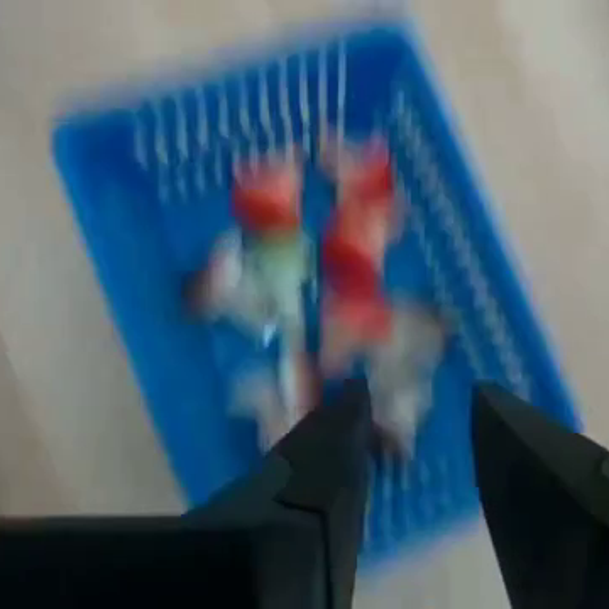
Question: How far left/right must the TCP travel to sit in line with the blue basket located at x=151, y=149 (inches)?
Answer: Probably 3.2 in to the left.

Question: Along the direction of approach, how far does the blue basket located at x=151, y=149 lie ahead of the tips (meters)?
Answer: Close to 0.087 m.

